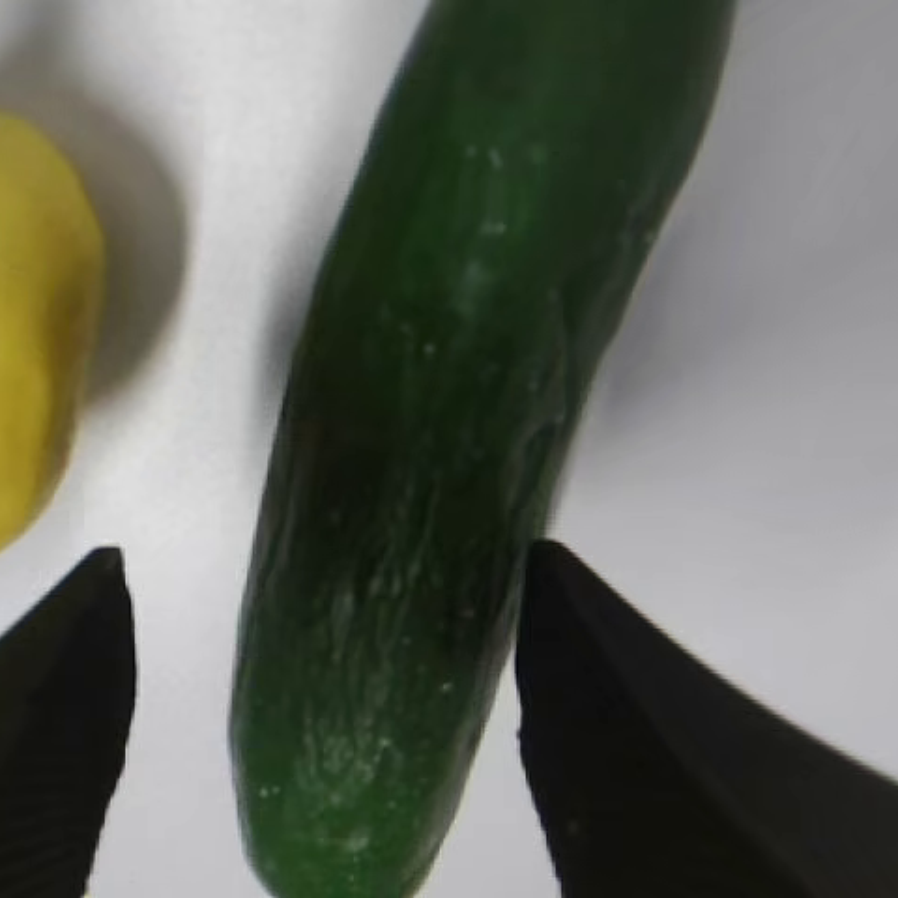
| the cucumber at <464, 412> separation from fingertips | 0.035m |
